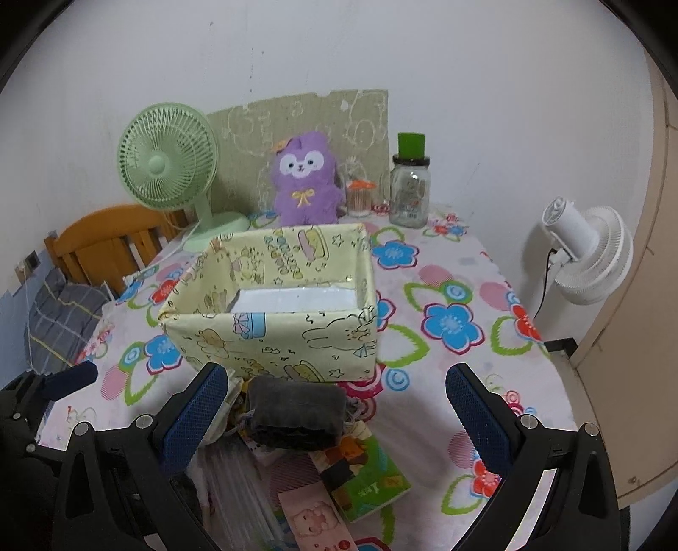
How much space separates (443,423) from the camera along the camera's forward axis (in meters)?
0.201

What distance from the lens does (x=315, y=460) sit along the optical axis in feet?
0.549

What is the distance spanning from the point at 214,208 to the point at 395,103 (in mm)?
525

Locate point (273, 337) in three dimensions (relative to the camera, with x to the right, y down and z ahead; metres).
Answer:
(-0.049, 0.036, 0.196)

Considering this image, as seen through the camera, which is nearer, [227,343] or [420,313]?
[227,343]

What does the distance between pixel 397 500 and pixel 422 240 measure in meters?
0.409

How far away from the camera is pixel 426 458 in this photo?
177 mm

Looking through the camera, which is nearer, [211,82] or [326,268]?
[326,268]

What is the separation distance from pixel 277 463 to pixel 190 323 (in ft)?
0.457

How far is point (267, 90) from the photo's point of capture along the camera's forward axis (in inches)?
17.26

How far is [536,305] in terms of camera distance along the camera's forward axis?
59.0 centimetres

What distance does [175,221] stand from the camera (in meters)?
0.600

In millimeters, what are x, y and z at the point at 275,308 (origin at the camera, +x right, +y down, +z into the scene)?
(-79, 24, 329)

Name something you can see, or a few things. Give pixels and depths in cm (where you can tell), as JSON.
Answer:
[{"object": "yellow cartoon-print box", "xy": [276, 335], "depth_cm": 19.4}, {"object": "dark grey folded cloth", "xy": [297, 409], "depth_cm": 16.7}, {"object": "white fan", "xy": [589, 254]}, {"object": "green booklet", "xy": [365, 475], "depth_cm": 15.4}, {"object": "purple plush toy", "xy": [305, 178], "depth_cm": 46.9}, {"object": "pink card", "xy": [318, 521]}]

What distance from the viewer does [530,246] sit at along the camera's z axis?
2.087ft

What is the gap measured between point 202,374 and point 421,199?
0.468 metres

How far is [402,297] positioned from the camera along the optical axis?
33.9cm

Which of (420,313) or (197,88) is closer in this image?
(420,313)
